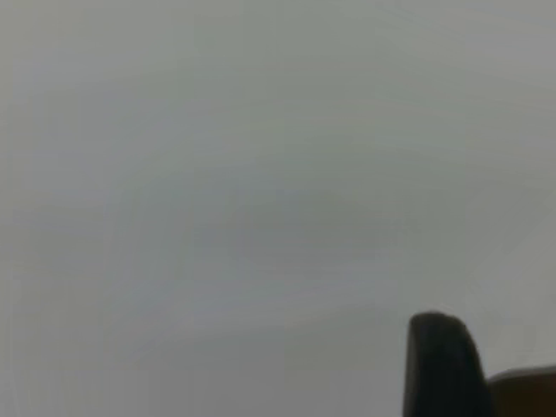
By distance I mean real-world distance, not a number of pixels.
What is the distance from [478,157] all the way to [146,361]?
0.736ft

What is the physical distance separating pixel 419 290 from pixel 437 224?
0.042 m

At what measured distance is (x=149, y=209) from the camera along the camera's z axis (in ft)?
1.682

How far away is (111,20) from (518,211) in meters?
0.287

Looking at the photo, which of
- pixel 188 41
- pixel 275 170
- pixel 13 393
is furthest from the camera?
pixel 188 41

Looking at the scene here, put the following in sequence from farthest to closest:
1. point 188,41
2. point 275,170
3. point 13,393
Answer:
1. point 188,41
2. point 275,170
3. point 13,393

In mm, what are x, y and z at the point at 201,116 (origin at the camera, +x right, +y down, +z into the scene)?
(-47, -57, 535)

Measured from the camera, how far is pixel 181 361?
47.6cm

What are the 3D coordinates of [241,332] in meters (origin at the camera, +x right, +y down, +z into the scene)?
(-0.020, 0.069, 0.480)

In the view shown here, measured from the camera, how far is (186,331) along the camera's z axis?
1.583ft

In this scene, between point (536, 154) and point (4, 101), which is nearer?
point (536, 154)

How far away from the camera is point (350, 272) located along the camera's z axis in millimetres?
489

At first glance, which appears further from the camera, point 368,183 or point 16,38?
point 16,38

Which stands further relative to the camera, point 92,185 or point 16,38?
point 16,38

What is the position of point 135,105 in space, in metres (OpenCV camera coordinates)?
(-0.089, -0.065, 0.542)

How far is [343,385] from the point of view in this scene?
46.5 cm

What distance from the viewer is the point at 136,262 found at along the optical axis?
501 mm

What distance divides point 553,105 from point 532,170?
0.152 feet

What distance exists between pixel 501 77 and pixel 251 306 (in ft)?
0.688

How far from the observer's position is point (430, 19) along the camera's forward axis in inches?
21.73

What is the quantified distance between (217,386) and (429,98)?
0.704 feet

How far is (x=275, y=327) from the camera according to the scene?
480mm

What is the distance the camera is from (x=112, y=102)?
544 mm
